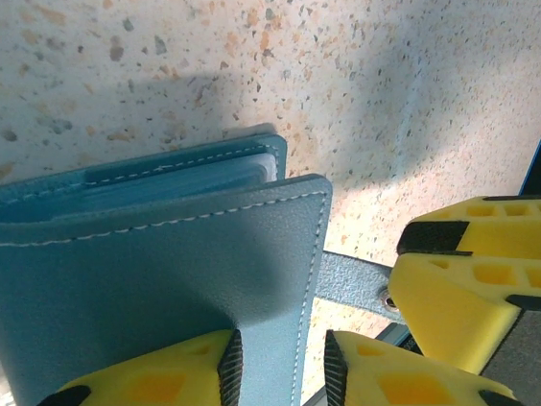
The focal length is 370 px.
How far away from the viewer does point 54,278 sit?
6.6 centimetres

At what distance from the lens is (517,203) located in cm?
14.0

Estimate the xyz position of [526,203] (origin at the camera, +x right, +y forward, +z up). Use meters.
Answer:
(0.097, 0.138, 0.000)

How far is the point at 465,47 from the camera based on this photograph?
19.1 cm

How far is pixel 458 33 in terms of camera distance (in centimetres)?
17.9

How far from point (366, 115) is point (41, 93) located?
0.377 feet

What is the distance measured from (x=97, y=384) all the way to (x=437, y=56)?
184 mm

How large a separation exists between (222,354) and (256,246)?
2.4 cm

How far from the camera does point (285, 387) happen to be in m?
0.117

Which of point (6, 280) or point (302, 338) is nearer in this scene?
point (6, 280)

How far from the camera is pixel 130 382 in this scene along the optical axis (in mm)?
64

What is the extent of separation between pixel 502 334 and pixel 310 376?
0.138 m

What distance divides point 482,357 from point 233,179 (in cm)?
8.0

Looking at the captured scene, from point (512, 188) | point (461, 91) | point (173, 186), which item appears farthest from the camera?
point (512, 188)

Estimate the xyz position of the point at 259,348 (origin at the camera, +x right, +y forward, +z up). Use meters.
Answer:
(-0.003, 0.101, -0.040)

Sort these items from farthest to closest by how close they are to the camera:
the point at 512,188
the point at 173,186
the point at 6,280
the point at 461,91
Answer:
1. the point at 512,188
2. the point at 461,91
3. the point at 173,186
4. the point at 6,280

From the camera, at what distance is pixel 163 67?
0.084 m

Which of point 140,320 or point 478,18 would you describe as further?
point 478,18

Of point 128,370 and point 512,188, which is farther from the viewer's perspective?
point 512,188

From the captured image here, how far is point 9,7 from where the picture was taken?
6.3 cm

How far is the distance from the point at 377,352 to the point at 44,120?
0.080 metres

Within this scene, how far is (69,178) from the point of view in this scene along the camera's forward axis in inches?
3.05

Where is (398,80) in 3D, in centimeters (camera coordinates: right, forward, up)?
(5.4, 15.7, 5.2)
